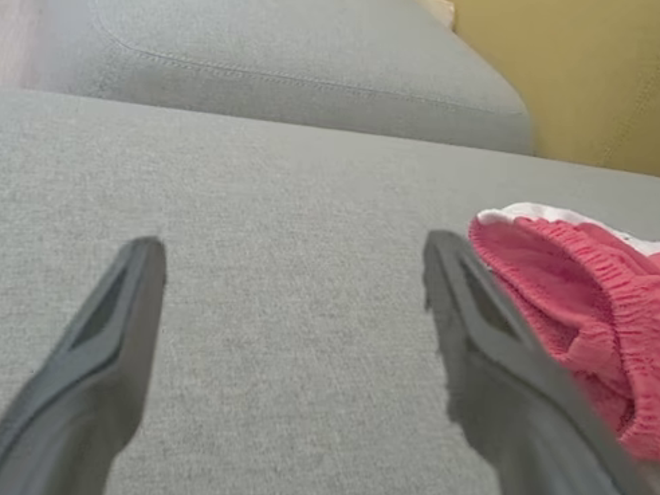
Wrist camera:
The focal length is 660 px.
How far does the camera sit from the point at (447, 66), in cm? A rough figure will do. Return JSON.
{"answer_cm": 80}
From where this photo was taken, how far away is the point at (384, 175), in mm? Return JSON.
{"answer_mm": 433}
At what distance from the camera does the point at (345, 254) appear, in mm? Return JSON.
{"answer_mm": 333}
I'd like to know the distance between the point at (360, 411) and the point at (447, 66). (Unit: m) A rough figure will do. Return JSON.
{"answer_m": 0.63}
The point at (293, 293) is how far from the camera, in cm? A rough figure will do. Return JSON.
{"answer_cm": 30}
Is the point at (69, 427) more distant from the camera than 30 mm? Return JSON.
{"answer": true}
